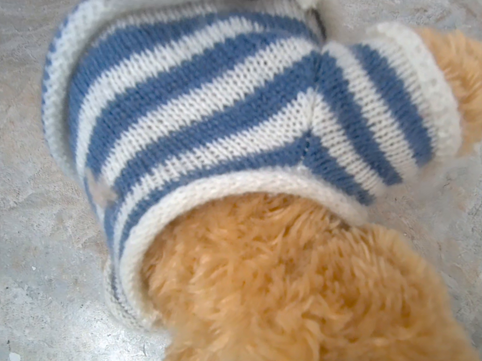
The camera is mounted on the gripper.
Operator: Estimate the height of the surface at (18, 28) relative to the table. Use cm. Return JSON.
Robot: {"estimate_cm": 0.0}
